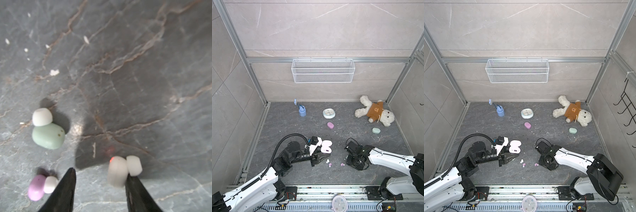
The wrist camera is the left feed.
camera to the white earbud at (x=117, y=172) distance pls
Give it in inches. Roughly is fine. Somewhere near 3 in.
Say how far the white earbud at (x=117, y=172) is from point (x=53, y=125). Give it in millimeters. approx 55 mm
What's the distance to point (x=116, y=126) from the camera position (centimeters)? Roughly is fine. Depth: 8 cm.
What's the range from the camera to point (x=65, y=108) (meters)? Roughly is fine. It's 0.08 m away.
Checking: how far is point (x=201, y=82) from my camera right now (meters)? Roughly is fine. 0.07 m, roughly.
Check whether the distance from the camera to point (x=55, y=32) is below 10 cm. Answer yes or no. yes
